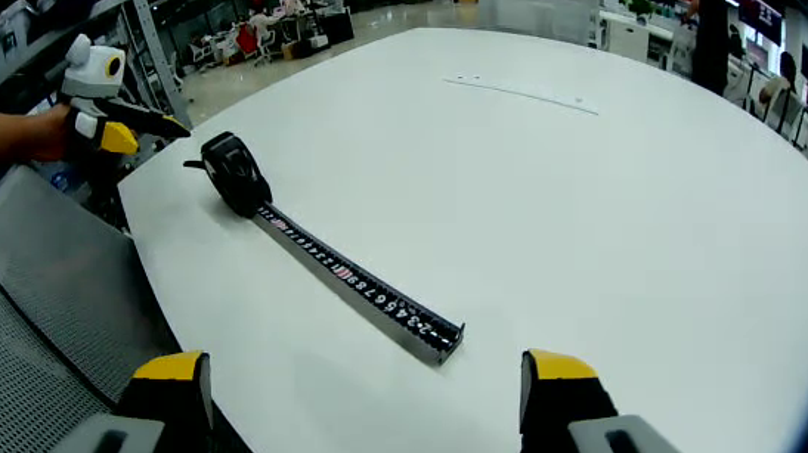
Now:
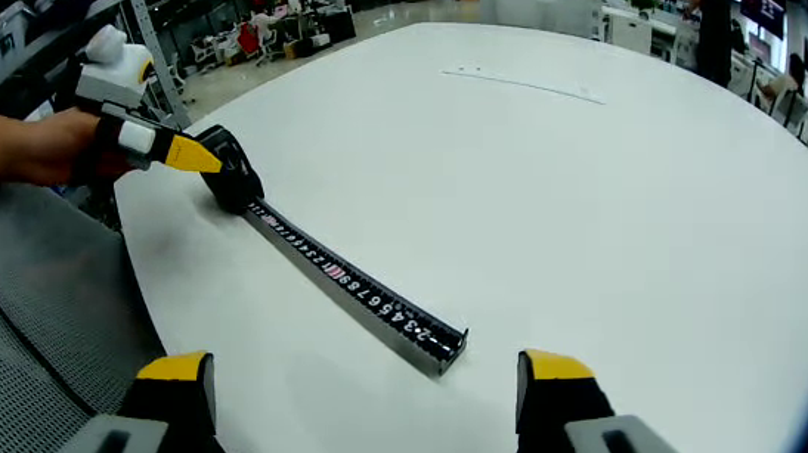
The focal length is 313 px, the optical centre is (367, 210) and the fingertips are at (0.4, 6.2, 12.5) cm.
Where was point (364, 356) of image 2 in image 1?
[368, 349]
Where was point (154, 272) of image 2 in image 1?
[163, 270]
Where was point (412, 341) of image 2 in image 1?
[415, 335]
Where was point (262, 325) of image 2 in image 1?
[273, 321]
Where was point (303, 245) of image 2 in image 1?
[312, 248]
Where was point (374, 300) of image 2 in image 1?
[380, 298]
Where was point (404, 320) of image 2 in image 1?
[407, 316]
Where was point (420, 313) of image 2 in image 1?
[421, 310]
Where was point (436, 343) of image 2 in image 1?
[436, 337]
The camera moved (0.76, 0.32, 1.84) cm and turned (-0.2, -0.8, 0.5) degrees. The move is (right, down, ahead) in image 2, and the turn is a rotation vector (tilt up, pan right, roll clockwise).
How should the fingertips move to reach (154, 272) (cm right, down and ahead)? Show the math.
Match in image 1: (163, 270)
Lens distortion: too large to triangulate
Estimated depth ≈ 26.8 cm
Right of the camera ≈ -22.4 cm
Down from the camera ≈ 6.5 cm
From the fingertips = (right, down, depth) - fingertips = (-22.4, 6.5, 26.8) - (0.4, 6.2, 12.5) = (-22.8, 0.3, 14.3) cm
If I closed now, would that point be between the fingertips? no
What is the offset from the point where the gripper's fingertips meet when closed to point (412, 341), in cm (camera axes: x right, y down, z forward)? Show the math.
Match in image 1: (415, 335)
Lens distortion: small
Corrected for the turn = (415, 335) rotated by (0.2, 0.8, -0.5) degrees = (420, 334)
Parallax in x = 420 - 412 = 8 px, too small to triangulate
Estimated depth ≈ 16.4 cm
Right of the camera ≈ 2.5 cm
Down from the camera ≈ 7.4 cm
From the fingertips = (right, down, depth) - fingertips = (2.5, 7.4, 16.4) - (0.4, 6.2, 12.5) = (2.1, 1.2, 3.9) cm
If I closed now, would that point be between the fingertips? no
